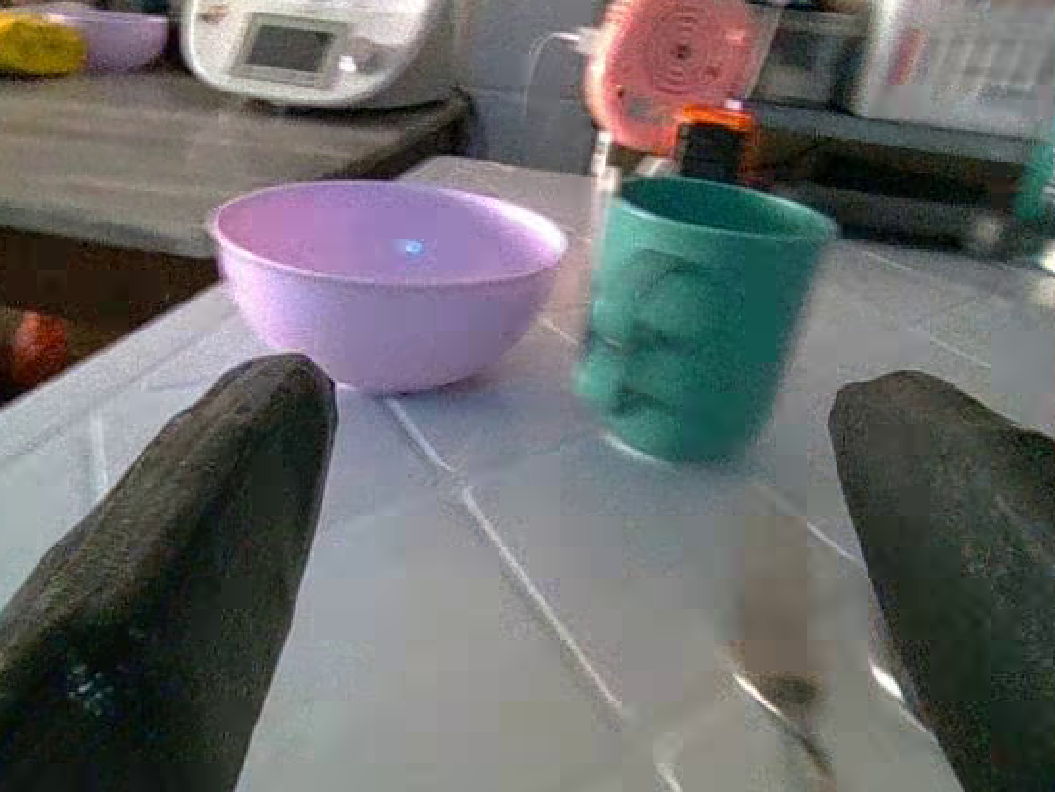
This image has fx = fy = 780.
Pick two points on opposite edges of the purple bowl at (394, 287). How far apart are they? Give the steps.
Real size ≈ 12.4 cm
Endpoints: (230, 287), (551, 287)
Size in the image = 551 - 230 = 321 px
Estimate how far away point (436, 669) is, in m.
0.19
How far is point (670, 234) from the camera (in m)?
0.26
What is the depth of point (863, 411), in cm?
9.6
